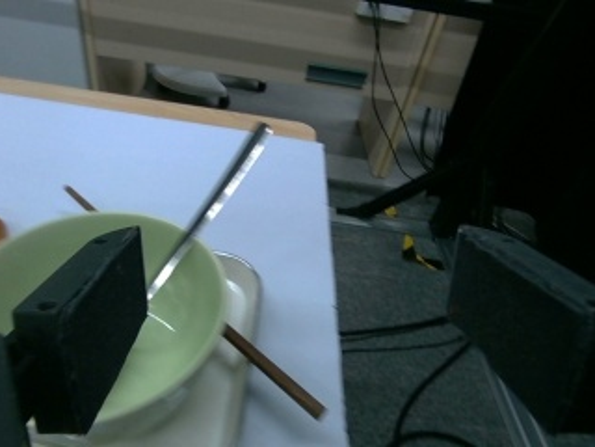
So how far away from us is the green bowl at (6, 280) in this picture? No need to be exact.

186 mm

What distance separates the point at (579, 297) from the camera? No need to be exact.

69 mm

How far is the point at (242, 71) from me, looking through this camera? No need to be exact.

1419 mm

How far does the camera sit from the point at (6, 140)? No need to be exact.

371 mm

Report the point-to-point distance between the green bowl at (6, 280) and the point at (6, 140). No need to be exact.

257 mm

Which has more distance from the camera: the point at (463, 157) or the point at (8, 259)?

the point at (463, 157)

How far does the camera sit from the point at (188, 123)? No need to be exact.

463 mm

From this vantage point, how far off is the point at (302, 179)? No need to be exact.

408 mm

